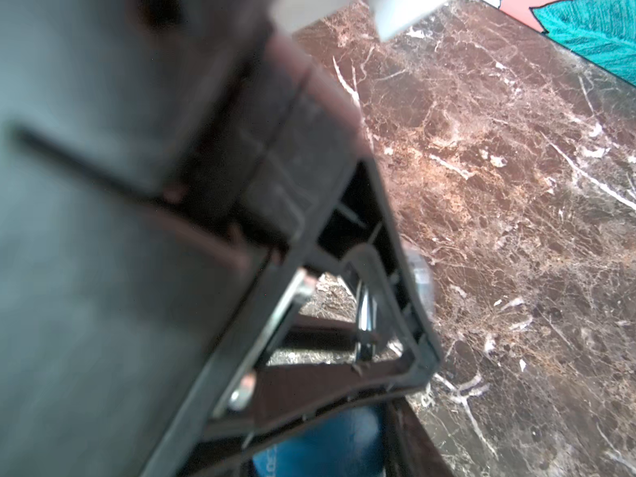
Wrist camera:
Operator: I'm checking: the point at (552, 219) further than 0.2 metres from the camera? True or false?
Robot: true
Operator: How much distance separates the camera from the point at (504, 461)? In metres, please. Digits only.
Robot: 0.207
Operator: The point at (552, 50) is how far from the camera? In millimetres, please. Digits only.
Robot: 316
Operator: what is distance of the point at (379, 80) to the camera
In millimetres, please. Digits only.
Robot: 290
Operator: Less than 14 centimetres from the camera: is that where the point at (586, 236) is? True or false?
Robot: false
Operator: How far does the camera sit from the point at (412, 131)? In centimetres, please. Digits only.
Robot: 27.7
